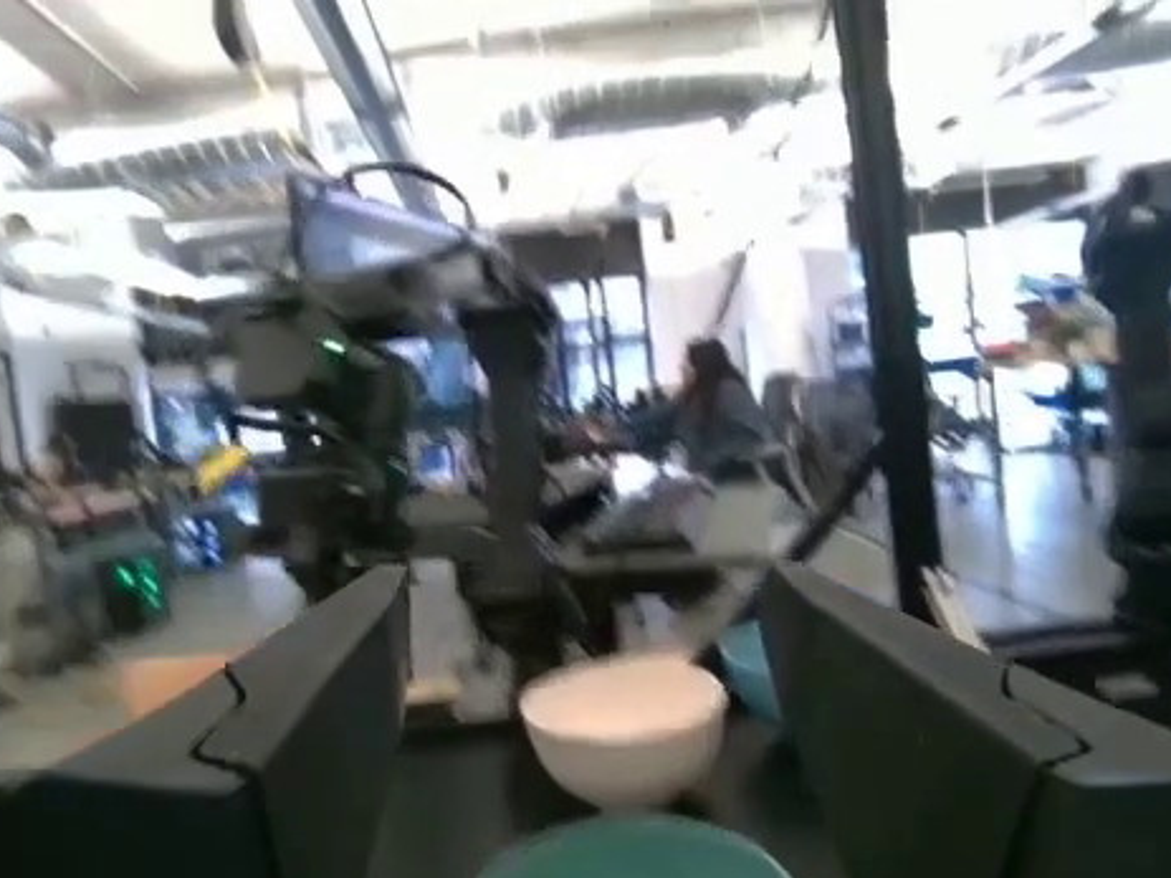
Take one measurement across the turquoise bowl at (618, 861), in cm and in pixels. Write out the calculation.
Physical span ≈ 13.6 cm
Opposite edges: (494, 862), (775, 862)
Span in the image = 775 - 494 = 281 px
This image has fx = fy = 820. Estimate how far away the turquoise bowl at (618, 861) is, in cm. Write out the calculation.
Distance = focal length * physical span / span in the image = 820 * 13.6 / 281 = 39.7 cm
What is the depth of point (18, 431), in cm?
497.9
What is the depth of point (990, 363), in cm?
481.1
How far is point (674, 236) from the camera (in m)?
4.920
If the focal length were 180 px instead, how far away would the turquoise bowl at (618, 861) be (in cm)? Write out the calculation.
Distance = focal length * physical span / span in the image = 180 * 13.6 / 281 = 8.7 cm
